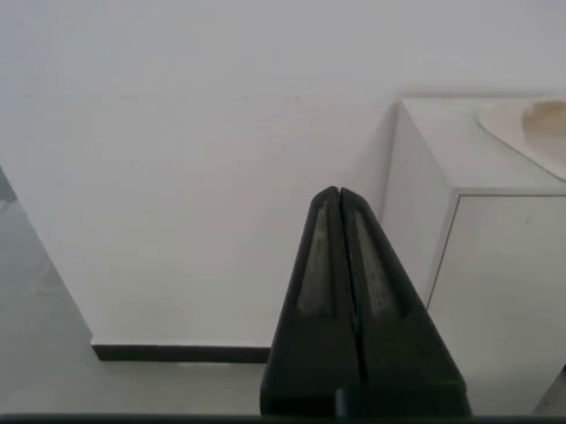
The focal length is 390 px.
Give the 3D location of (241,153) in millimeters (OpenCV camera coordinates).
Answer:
(-51, -73, 486)

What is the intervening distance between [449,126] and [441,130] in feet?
0.044

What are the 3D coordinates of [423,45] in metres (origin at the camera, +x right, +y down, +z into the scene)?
(0.149, -0.176, 0.397)

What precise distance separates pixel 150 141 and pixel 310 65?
8.56 inches

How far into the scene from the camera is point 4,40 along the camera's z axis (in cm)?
43.0

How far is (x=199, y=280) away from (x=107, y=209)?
17.1cm

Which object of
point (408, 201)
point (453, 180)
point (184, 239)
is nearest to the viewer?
point (453, 180)

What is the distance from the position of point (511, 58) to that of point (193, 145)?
0.374 meters

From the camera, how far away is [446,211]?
0.293 m

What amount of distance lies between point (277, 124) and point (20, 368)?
0.647m

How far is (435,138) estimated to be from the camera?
34.6cm

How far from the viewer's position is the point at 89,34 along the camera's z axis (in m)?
0.418

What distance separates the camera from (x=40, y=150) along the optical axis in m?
0.504

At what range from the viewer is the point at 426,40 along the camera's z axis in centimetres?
39.4

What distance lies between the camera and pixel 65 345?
0.744m

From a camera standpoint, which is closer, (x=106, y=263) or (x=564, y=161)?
(x=564, y=161)

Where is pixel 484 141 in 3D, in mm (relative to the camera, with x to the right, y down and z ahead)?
(181, -63, 334)

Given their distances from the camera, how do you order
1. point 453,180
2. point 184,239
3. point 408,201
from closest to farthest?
point 453,180
point 408,201
point 184,239

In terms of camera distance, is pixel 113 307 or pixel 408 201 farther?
pixel 113 307

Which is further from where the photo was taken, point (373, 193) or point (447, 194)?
point (373, 193)

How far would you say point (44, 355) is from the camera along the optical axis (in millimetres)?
728

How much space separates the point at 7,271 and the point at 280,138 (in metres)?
0.746

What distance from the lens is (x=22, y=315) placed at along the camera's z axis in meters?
0.785
